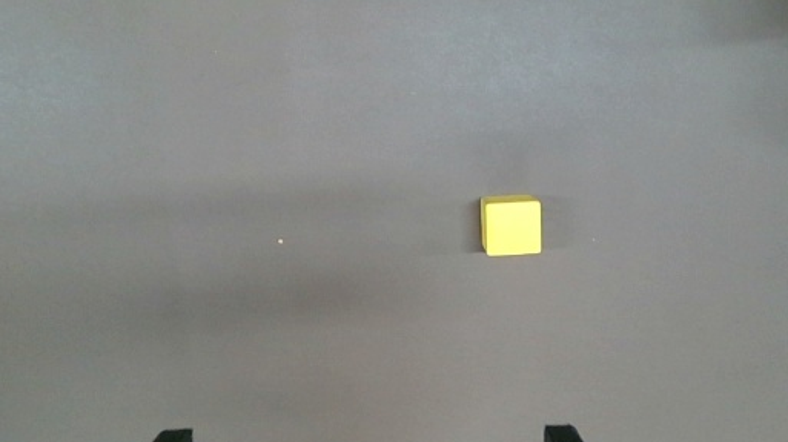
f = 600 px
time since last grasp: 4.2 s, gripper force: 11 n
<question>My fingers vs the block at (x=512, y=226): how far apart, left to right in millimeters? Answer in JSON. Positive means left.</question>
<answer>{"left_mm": -107}</answer>
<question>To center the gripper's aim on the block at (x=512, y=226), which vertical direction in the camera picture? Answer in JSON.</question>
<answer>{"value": "up"}</answer>
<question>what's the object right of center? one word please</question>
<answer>block</answer>
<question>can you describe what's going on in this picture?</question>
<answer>the camera is looking down at a plain grey surface with a single yellow cube on it. there are a few soft shadows and a tiny pale speck on the surface. two dark tips, probably the gripper's, poke in at the bottom edge.</answer>
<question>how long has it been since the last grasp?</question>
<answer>it's been 4.2 s since the last grasp.</answer>
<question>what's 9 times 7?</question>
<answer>it's 63</answer>
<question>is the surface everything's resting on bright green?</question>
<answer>no, it's grey</answer>
